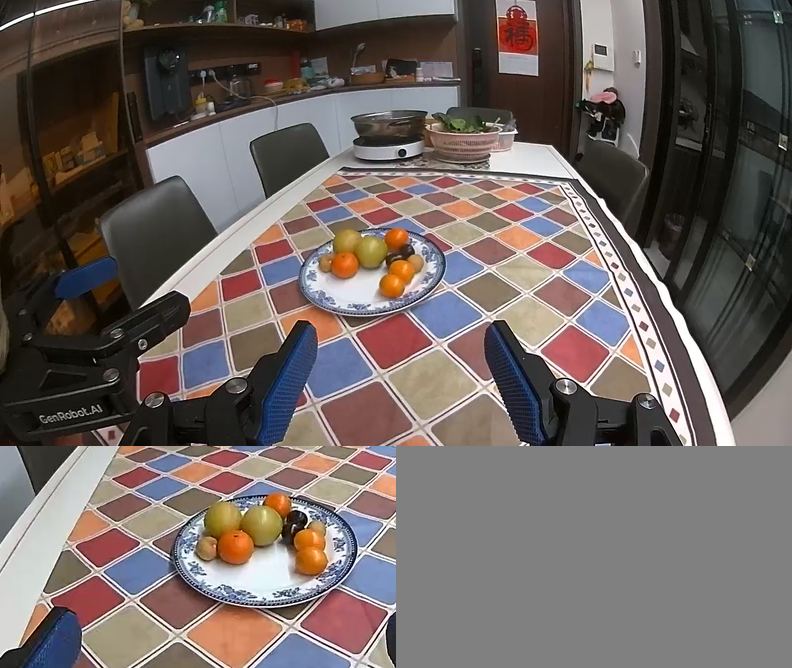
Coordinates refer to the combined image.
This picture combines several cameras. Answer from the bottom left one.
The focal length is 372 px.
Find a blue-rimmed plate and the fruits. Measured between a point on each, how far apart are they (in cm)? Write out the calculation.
Blue-rimmed plate: pixel (316, 587), depth ≈ 36.2 cm
Fruits: pixel (263, 533), depth ≈ 42.5 cm
Difference in the image plane ≈ 7.2 cm
Depth difference = 42.5 - 36.2 = 6.3 cm
Total distance = √(difference in the image plane² + depth difference²) = √(7.2² + 6.3²) = 9.6 cm
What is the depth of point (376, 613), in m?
0.34
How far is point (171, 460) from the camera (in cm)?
70.4
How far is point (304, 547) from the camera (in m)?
0.41
